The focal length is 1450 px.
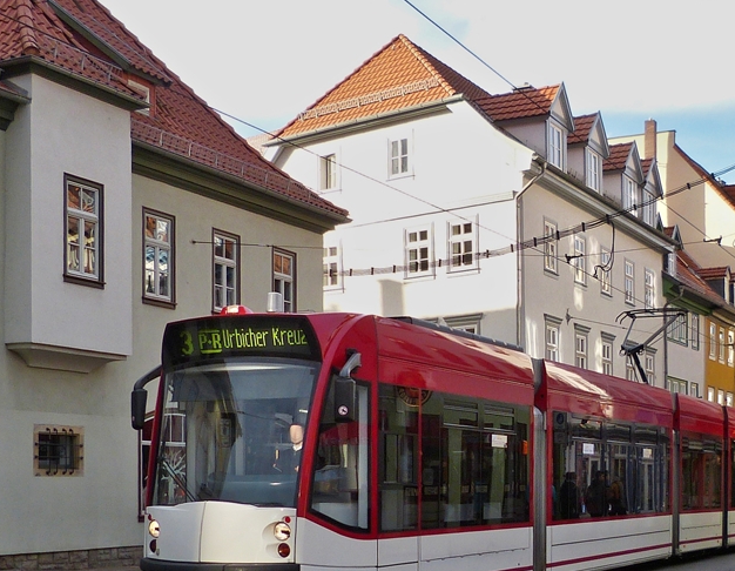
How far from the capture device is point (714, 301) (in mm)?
55343

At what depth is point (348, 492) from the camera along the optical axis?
13396 millimetres

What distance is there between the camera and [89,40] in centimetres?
2500

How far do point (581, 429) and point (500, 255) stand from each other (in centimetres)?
1856

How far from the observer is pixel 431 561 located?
14.8 m

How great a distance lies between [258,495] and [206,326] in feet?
6.13

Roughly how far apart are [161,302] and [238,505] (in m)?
12.6

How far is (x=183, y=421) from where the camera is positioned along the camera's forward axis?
44.9 ft

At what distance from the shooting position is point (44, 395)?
21891mm

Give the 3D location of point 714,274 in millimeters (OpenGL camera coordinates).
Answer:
(14613, 470, -60889)

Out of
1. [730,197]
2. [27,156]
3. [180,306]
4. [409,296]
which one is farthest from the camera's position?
[730,197]

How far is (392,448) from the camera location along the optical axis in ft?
46.2

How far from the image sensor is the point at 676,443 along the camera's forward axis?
80.0 ft

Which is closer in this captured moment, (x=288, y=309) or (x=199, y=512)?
(x=199, y=512)

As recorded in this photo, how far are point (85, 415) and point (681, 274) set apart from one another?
3699cm

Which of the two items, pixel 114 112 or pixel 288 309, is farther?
pixel 288 309

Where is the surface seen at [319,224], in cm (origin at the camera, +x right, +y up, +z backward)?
(-100, 127, -3044)

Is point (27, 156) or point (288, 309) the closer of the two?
point (27, 156)

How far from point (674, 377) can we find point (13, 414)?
34.5 meters

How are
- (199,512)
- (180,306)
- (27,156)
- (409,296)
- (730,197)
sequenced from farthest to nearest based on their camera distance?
(730,197)
(409,296)
(180,306)
(27,156)
(199,512)

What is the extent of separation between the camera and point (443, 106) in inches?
1554

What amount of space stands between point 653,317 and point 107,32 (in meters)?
27.1

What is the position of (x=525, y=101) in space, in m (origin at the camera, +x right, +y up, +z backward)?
(4.37, 5.08, -39.90)
